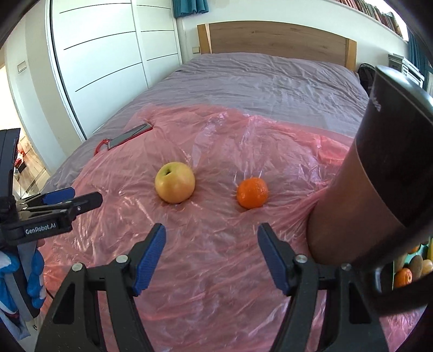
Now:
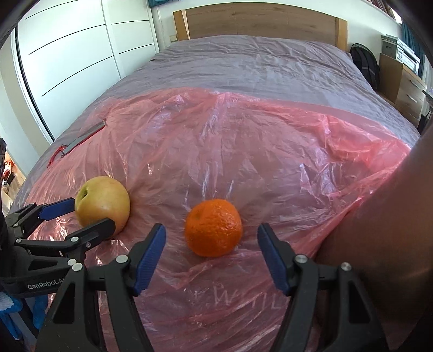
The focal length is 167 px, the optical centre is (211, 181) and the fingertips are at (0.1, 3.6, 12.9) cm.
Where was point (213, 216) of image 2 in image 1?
[254, 184]
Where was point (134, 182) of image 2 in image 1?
[197, 168]
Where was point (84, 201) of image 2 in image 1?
[168, 176]
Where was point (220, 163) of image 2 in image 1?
[253, 161]
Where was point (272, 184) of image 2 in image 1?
[283, 173]
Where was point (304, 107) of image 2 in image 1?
[306, 129]
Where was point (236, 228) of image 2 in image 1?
[265, 191]
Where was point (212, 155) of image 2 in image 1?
[248, 156]
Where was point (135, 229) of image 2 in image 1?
[201, 196]
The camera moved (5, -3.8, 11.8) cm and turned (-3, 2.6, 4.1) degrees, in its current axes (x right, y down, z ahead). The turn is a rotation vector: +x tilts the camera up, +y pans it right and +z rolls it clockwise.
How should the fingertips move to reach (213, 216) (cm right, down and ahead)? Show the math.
Same point in image 1: (254, 184)
Lens distortion: small
Without the rotation = (254, 184) rotated by (3, -2.6, -4.1) degrees = (246, 172)
Parallax in y = 172 − 216 = -44 px
Pixels from centre = 172 − 181 = -9 px
Depth = (focal length × move down − pixels from centre × move ahead) ÷ parallax = (167 × (-3.8) − (-9) × 11.8) ÷ (-44) = (-634.6 − (-106.2)) ÷ (-44) = -528.4 ÷ (-44) = 12.0 cm
Right of the camera = (x − centre x) × depth ÷ focal length = (213 − 211) × 12.0 ÷ 167 = 0.1 cm
Down from the camera = (y − centre y) × depth ÷ focal length = (216 − 181) × 12.0 ÷ 167 = 2.5 cm
Offset = (right, down, depth) − fingertips = (0.1, 2.5, 12.0) − (0.1, 3.6, 12.9) = (0.0, -1.1, -0.9) cm
Would closing now pinch that exact spot? maybe
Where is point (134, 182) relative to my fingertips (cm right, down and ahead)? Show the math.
Same point in image 1: (197, 168)
Lens distortion: too large to triangulate
Depth by eye ≈ 18.2 cm
Right of the camera ≈ -8.9 cm
Down from the camera ≈ 0.0 cm
Offset = (right, down, depth) − fingertips = (-8.9, 0.0, 18.2) − (0.1, 3.6, 12.9) = (-9.0, -3.6, 5.3) cm
Would closing now pinch that exact spot? no
